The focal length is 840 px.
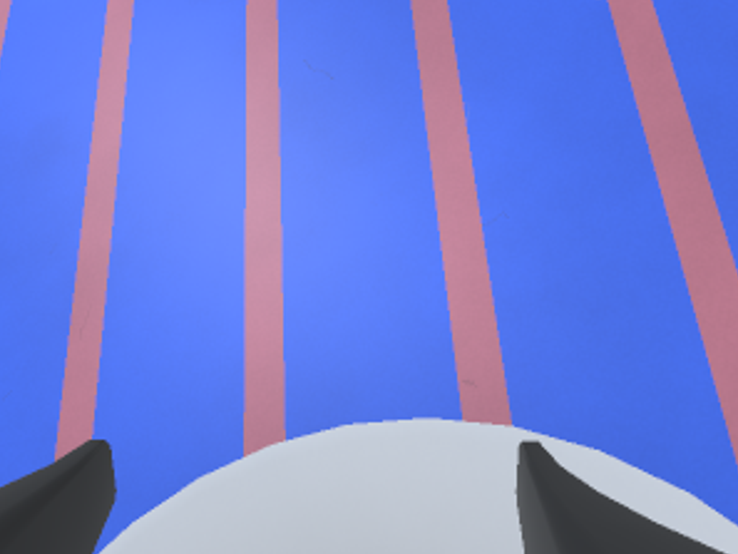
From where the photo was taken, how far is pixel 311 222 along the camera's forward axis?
19.0cm

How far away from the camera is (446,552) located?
13.7cm

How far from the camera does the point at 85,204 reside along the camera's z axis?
0.22m

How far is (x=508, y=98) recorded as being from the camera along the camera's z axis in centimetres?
18.5

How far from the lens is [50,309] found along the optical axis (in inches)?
8.11

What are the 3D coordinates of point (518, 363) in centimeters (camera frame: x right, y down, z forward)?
(2.8, 1.6, 15.8)

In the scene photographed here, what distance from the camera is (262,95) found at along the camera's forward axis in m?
0.21

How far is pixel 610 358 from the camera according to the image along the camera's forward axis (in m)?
0.15

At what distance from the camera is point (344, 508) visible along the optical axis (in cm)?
14.4

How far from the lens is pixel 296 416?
0.558 feet
